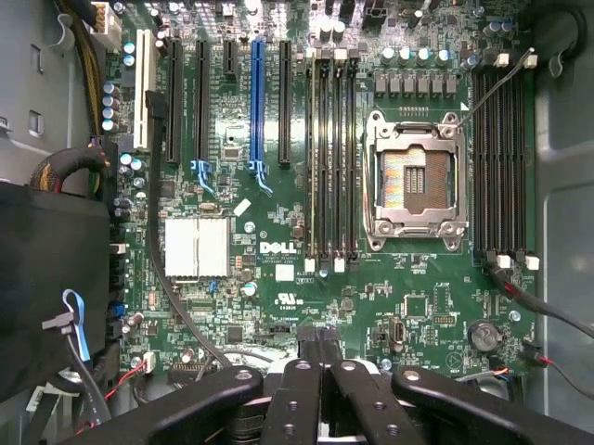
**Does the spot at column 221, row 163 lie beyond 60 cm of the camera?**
No

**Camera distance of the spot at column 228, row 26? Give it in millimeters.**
The depth of the spot at column 228, row 26 is 273 mm.

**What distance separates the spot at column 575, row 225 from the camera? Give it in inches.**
The z-distance from the camera to the spot at column 575, row 225 is 9.2 in.

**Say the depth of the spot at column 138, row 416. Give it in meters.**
The camera sees the spot at column 138, row 416 at a depth of 0.080 m.

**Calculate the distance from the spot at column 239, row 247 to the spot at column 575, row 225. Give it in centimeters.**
Measured point to point, the spot at column 239, row 247 and the spot at column 575, row 225 are 22.5 cm apart.

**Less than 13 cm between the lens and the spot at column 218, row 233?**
No

